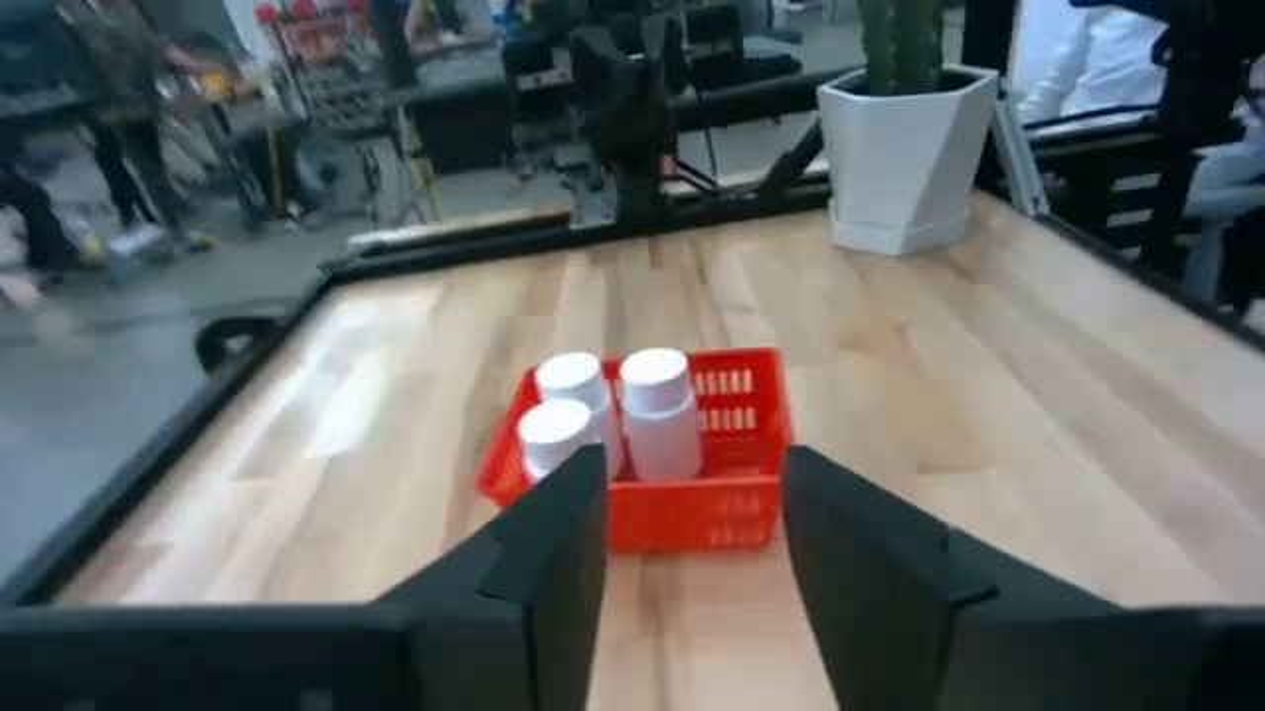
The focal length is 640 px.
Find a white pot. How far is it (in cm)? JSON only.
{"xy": [902, 139], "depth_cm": 49.0}
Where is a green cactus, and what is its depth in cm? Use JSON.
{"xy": [890, 50], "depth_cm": 52.7}
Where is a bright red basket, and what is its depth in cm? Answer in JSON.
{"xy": [714, 512], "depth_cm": 28.7}
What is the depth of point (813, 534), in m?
0.089
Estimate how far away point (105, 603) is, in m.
0.333
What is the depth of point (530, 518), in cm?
7.6
